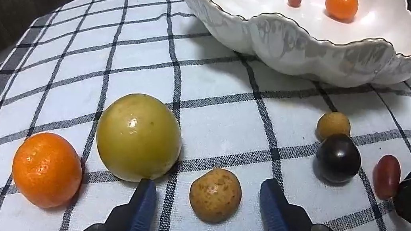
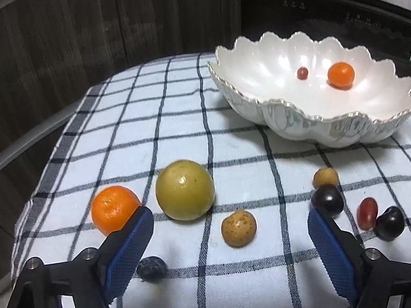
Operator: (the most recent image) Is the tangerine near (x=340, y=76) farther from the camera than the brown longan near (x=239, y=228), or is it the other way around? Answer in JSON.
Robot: {"estimate": "tangerine"}
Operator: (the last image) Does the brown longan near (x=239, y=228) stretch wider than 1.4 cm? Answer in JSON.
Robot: {"estimate": true}
